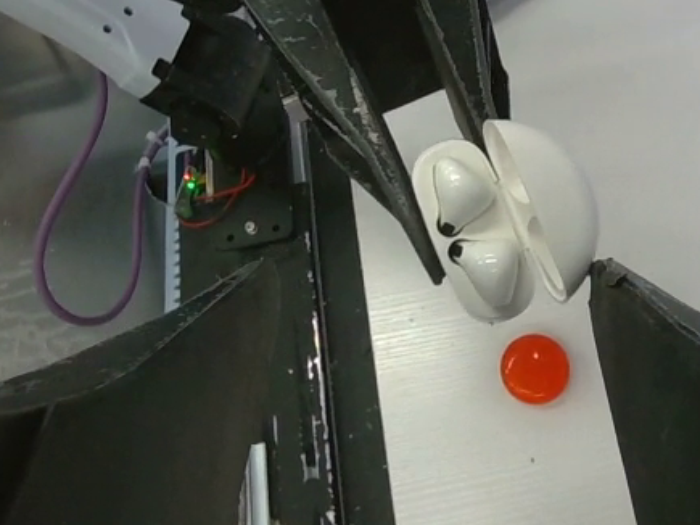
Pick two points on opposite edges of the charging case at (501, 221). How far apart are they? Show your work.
Actual size ≈ 4.1 cm
Edge pixels: (437, 248), (588, 185)
Size in the image = sqrt((588 - 437)^2 + (248 - 185)^2) = 164 px
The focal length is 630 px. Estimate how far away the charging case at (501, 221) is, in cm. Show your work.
Distance = focal length * actual size / size in the image = 630 * 4.1 / 164 = 15.8 cm
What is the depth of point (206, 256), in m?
0.53
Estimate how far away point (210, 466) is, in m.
0.10
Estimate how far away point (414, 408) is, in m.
0.46
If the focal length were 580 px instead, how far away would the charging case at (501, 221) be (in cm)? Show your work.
Distance = focal length * actual size / size in the image = 580 * 4.1 / 164 = 14.5 cm
